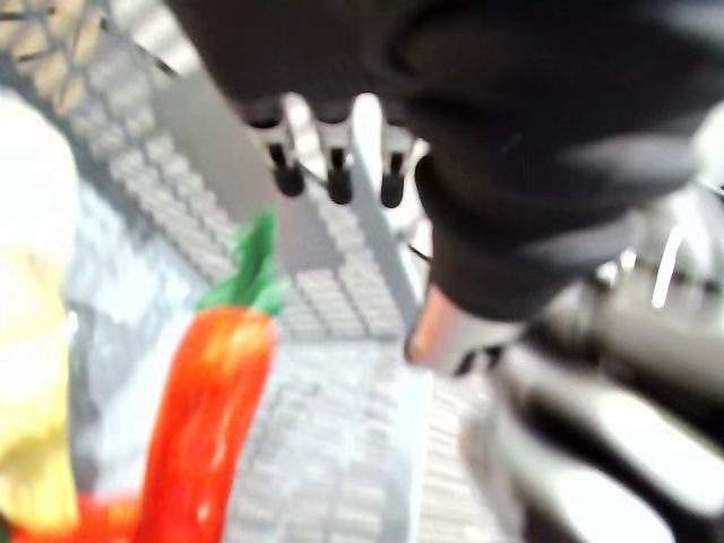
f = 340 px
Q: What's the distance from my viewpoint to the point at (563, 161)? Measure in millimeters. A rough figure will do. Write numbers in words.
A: fifty millimetres
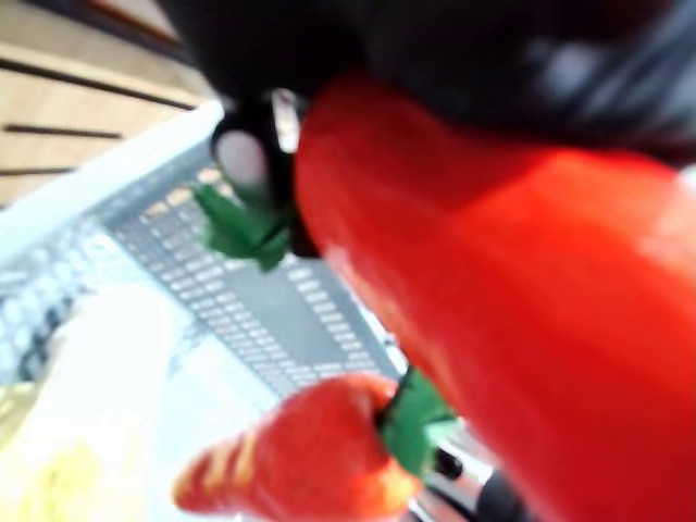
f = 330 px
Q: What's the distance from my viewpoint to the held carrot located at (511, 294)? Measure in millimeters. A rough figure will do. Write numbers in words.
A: forty-four millimetres
